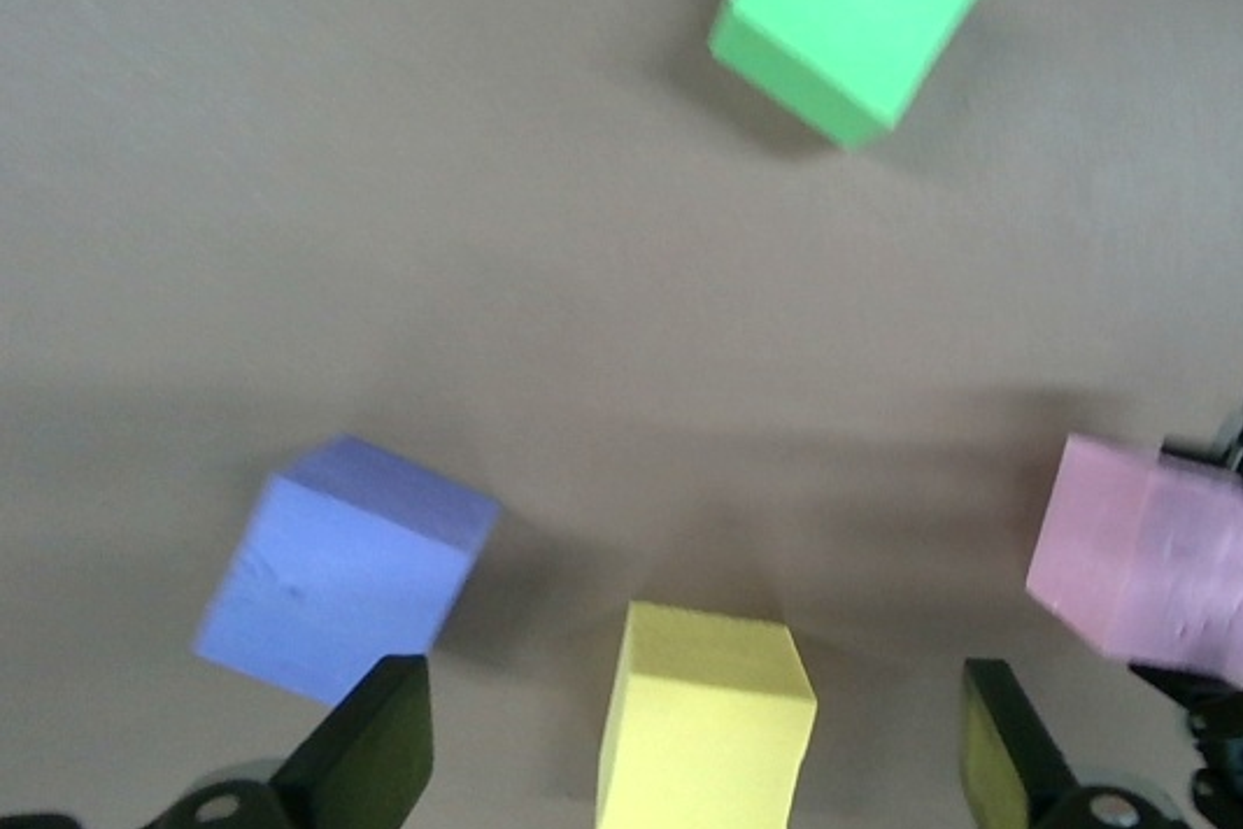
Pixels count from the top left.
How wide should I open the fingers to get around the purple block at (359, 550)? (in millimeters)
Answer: 60
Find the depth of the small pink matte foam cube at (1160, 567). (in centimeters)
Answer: 29.0
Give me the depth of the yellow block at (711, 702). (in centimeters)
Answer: 27.4
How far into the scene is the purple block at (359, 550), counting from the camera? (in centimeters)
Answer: 25.7
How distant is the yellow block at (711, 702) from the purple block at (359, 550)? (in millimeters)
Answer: 113
